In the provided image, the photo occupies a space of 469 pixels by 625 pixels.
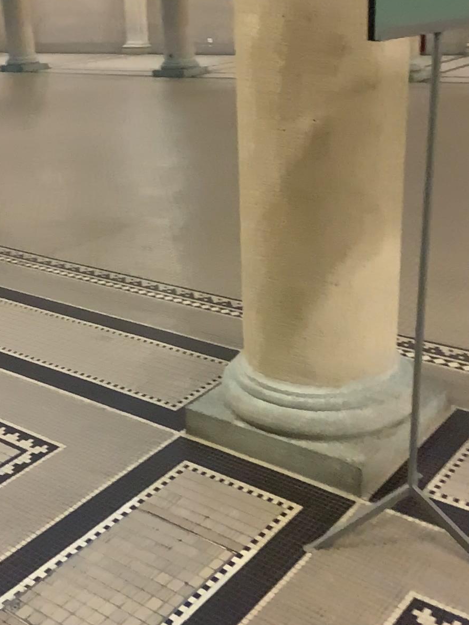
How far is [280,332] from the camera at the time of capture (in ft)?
9.20

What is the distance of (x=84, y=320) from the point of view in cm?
413

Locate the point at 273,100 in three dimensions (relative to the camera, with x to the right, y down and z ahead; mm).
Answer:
(115, -637, 2504)

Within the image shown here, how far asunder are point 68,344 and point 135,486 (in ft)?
4.13

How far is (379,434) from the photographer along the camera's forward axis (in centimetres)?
282

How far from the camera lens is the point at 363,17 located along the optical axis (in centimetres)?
227

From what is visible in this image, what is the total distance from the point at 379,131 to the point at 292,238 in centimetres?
42

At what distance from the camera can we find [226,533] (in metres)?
2.53

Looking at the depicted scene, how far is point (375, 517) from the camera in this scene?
2.56 meters

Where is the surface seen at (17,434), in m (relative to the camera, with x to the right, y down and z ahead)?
(-0.82, 0.46, 3.12)

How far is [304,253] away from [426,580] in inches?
40.2

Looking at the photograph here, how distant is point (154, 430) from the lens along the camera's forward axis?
311 centimetres

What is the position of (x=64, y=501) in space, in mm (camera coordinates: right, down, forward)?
(-554, 617, 2703)

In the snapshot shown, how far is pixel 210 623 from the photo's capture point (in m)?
2.17

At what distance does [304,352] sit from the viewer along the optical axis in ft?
9.14
